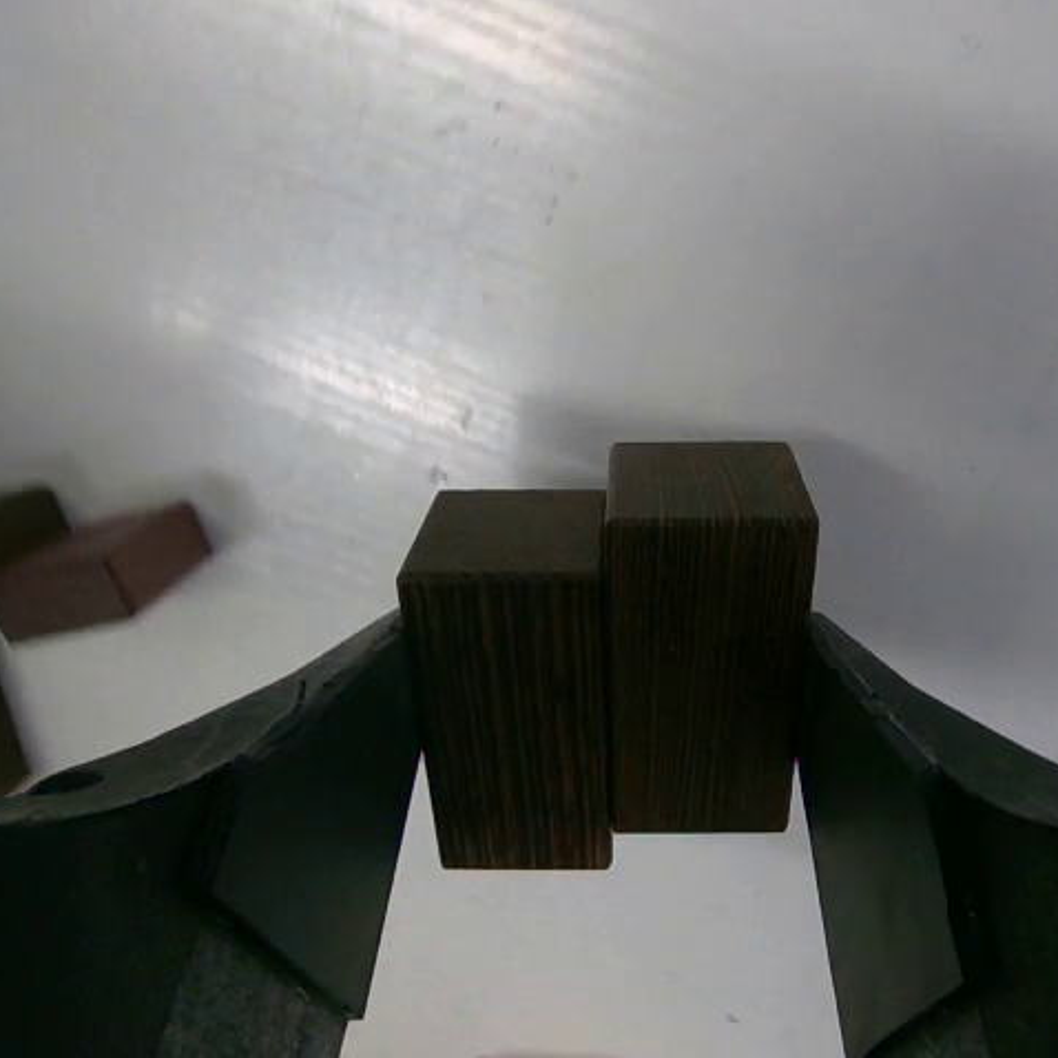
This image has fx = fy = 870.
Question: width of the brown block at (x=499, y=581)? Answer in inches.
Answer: 1.1

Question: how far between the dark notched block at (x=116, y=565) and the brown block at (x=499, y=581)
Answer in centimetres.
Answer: 8.5

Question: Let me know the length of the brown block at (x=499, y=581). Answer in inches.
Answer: 2.5

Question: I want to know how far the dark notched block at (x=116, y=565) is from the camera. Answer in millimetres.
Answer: 160

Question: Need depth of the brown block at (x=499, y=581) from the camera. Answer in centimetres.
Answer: 12.4

